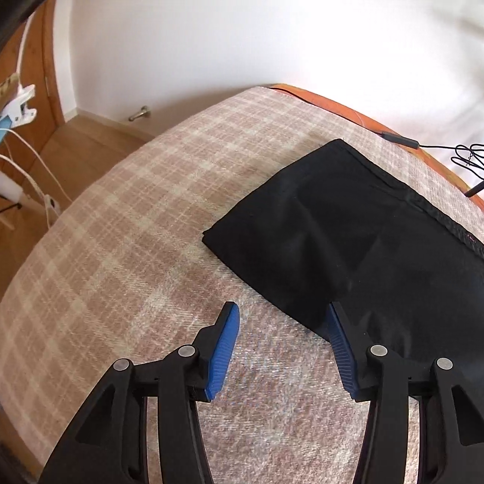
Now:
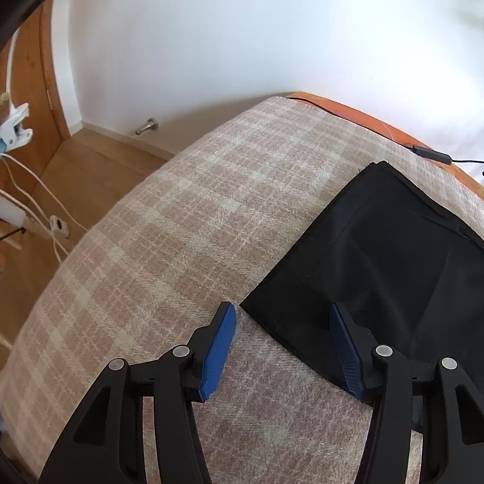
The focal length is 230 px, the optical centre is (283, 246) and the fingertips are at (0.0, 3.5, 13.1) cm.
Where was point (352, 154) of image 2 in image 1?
[318, 134]
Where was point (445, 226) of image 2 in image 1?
[392, 194]
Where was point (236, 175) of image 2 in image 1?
[213, 145]
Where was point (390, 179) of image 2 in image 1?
[343, 153]
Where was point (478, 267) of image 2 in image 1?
[433, 235]
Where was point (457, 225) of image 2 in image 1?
[408, 195]
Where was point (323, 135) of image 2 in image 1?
[294, 118]
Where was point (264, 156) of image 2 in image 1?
[239, 132]
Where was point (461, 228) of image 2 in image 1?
[412, 198]
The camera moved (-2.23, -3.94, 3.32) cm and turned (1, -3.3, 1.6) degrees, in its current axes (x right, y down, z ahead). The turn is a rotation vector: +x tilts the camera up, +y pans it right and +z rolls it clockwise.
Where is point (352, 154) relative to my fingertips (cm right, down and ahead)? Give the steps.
In image 1: (318, 134)
Lens distortion: too large to triangulate
Depth ≈ 24.5 cm
Right of the camera ≈ 8.1 cm
Down from the camera ≈ -10.7 cm
From the fingertips = (right, down, depth) - fingertips = (8.1, -10.7, 24.5) - (0.0, 3.5, 13.1) = (8.1, -14.2, 11.4) cm
Between the fingers? no
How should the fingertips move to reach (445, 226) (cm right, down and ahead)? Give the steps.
In image 1: (392, 194)
Lens distortion: too large to triangulate
Depth ≈ 19.3 cm
Right of the camera ≈ 16.7 cm
Down from the camera ≈ -2.1 cm
From the fingertips = (right, down, depth) - fingertips = (16.7, -2.1, 19.3) - (0.0, 3.5, 13.1) = (16.7, -5.6, 6.2) cm
Between the fingers? no
